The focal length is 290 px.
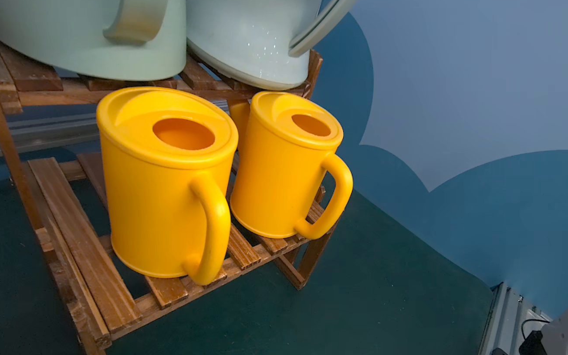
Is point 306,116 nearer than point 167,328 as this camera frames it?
Yes

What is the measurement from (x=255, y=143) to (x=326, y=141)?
62 mm

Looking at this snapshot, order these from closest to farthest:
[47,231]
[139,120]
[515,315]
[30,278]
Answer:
1. [139,120]
2. [47,231]
3. [30,278]
4. [515,315]

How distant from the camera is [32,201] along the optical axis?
0.764ft

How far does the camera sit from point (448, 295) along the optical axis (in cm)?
53.7

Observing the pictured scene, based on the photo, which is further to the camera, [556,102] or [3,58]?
[556,102]

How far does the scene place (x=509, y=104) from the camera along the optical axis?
53.1 cm

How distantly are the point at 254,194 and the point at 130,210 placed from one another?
0.361ft

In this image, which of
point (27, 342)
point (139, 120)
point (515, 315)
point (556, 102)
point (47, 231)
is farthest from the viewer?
point (515, 315)

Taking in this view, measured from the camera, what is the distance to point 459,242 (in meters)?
0.650

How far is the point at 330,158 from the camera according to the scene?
0.258 meters

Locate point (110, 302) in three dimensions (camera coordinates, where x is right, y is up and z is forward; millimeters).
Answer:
(-125, -85, 208)

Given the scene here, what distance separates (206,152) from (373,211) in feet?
1.757

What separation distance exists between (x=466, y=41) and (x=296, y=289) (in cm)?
51.5

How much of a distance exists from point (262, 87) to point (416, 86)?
46.6cm

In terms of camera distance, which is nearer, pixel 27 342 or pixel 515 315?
pixel 27 342

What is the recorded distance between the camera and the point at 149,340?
33.0 cm

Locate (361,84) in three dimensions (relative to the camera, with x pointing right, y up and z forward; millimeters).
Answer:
(179, 196, 693)

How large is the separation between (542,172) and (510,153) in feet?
0.198

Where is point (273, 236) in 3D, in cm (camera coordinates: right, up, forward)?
(-1.1, -5.9, 30.2)

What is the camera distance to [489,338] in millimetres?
482

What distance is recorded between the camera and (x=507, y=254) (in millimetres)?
598

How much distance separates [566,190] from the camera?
51.3cm
